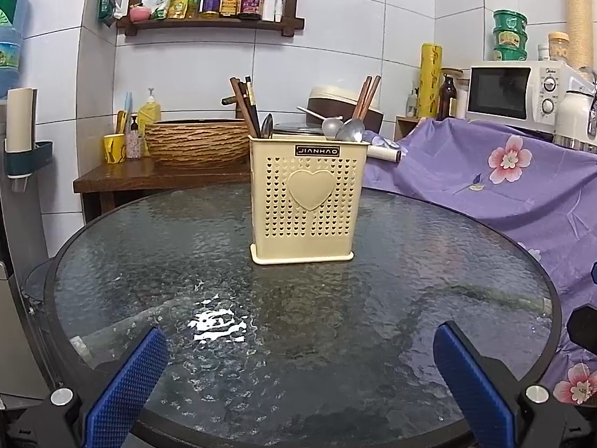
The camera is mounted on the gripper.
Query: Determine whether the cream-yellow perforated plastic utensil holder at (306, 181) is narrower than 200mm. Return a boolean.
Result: true
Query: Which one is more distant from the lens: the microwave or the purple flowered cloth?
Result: the microwave
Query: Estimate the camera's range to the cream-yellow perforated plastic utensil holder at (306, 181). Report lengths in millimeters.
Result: about 387mm
